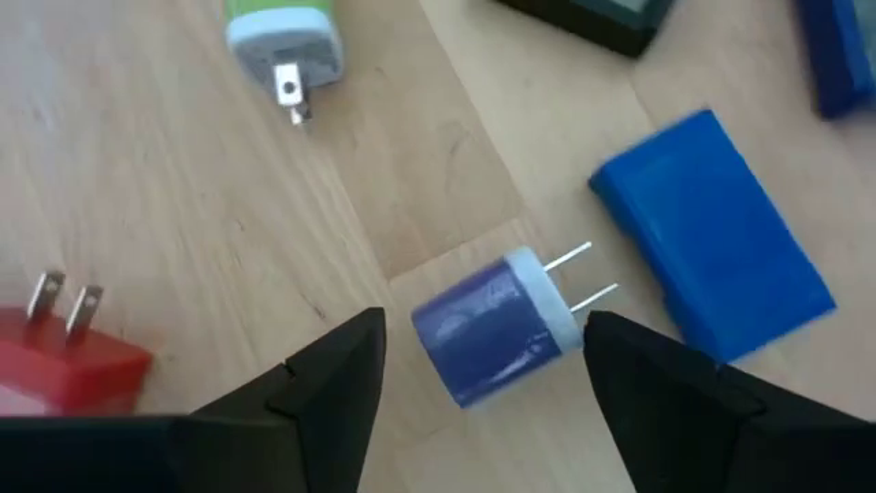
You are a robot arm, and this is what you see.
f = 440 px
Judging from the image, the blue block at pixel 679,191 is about 58 millimeters long.
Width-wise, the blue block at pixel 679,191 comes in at 34 millimeters.
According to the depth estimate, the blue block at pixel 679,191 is 113 millimeters from the camera.
